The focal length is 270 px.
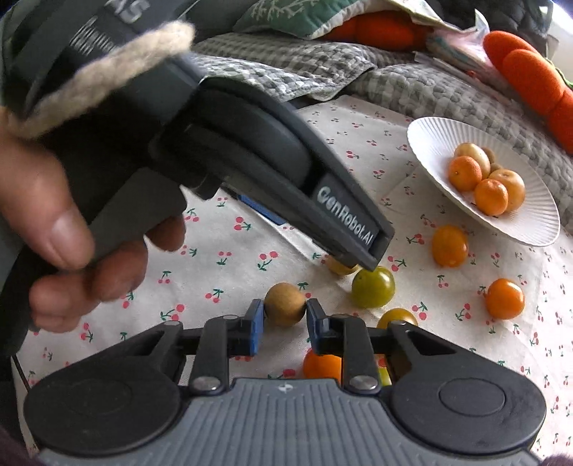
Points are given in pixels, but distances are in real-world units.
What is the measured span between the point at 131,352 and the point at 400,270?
186 millimetres

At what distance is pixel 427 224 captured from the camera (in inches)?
8.72

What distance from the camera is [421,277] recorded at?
18.8cm

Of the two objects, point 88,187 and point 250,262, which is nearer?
point 88,187

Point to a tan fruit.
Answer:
(340, 267)

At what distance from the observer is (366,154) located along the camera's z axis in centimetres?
28.7

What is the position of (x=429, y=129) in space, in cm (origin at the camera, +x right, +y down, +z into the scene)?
(17.5, -13.8, 26.6)

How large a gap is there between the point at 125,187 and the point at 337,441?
9.3 centimetres

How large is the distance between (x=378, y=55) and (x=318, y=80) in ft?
0.683

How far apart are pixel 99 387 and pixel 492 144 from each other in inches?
16.84

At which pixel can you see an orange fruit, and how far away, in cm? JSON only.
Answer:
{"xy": [321, 366], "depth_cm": 13.0}

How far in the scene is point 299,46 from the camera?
0.417 meters

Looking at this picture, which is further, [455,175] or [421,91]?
[421,91]

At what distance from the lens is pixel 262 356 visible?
0.154m

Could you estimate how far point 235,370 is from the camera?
14.9 centimetres

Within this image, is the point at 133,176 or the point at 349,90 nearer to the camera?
the point at 133,176

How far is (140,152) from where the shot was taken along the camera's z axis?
0.066 meters

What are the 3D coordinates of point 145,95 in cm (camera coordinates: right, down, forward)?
(-3.1, -3.3, 4.7)

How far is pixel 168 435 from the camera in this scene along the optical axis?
0.038 m
